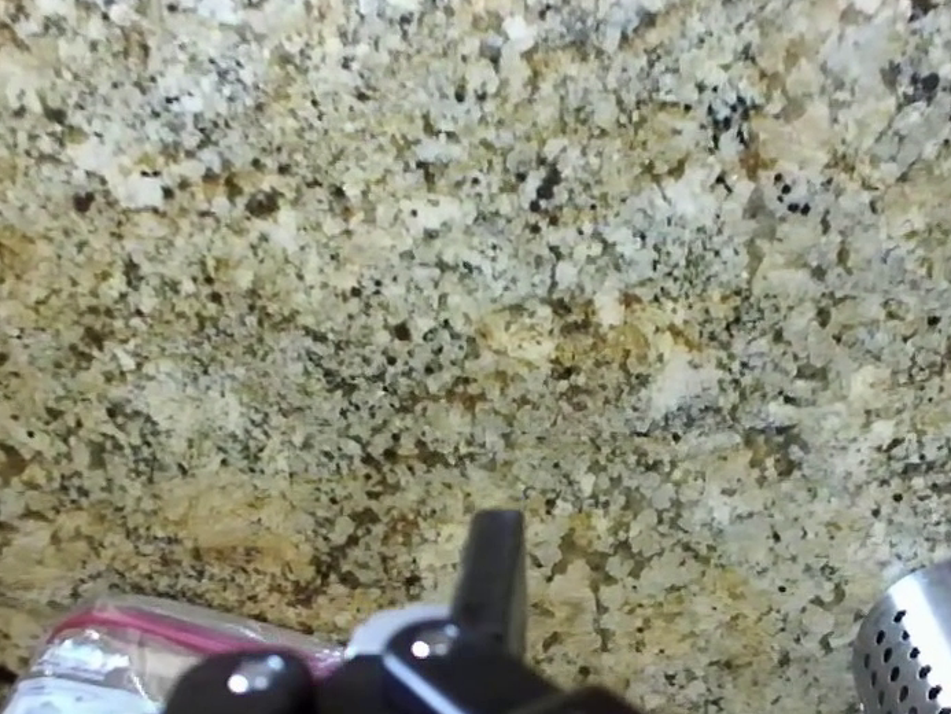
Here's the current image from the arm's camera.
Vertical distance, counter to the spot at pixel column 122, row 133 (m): 0.000
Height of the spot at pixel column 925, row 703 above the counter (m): 0.091
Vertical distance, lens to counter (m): 0.454
